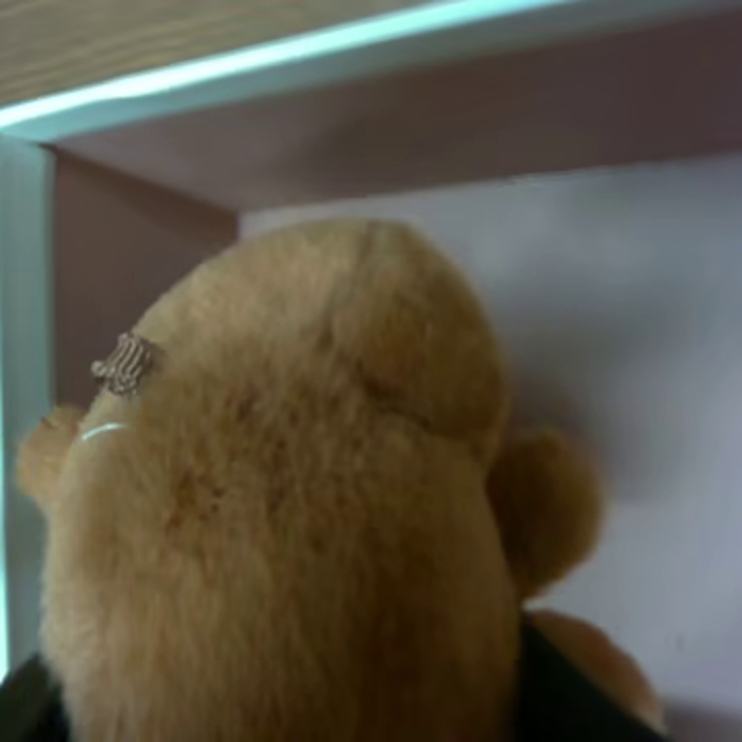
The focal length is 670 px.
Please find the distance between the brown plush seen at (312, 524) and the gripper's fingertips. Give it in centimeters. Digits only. 3.5
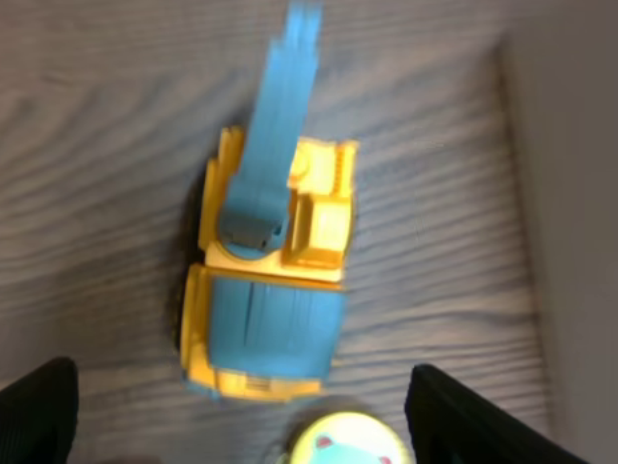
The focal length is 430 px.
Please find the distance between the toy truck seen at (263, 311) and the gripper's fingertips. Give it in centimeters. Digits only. 3.1
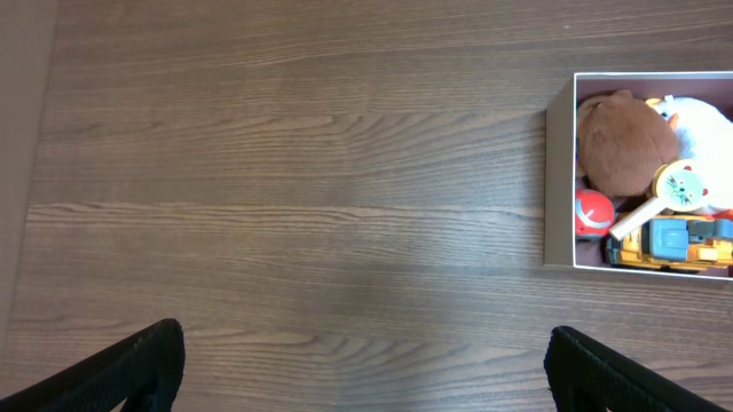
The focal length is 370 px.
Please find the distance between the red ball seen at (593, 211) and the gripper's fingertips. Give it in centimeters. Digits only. 36.1
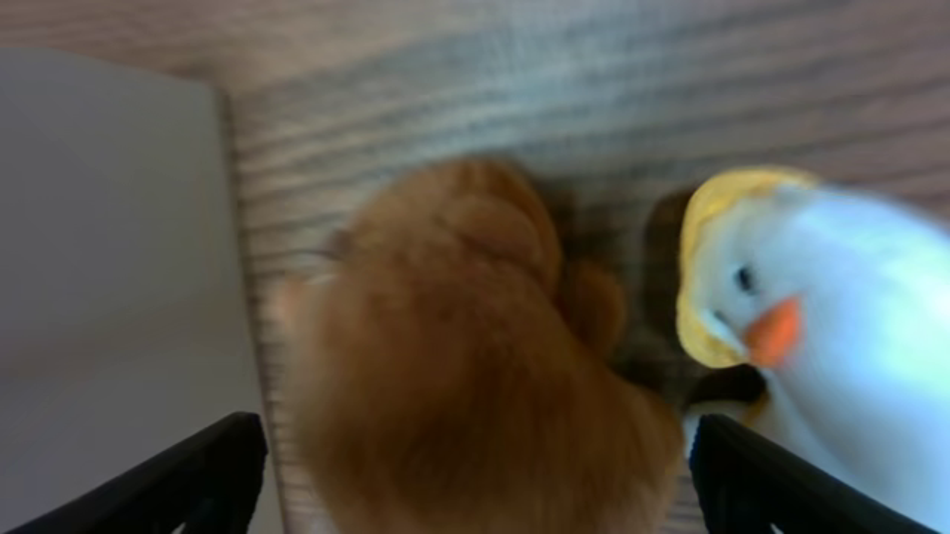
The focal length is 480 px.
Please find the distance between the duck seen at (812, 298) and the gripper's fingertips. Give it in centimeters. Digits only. 7.5
